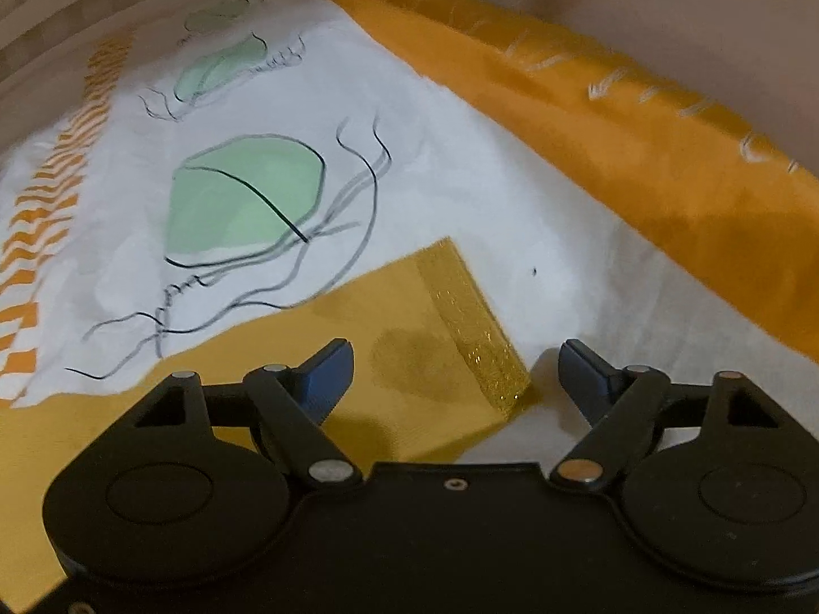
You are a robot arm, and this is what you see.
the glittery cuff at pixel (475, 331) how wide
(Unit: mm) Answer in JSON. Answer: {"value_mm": 17}
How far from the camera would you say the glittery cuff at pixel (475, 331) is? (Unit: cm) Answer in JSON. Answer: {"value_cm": 15.2}
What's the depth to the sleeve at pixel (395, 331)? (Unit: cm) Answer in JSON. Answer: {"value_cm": 15.4}
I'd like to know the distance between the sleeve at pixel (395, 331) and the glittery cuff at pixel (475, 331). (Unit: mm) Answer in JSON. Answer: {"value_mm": 30}
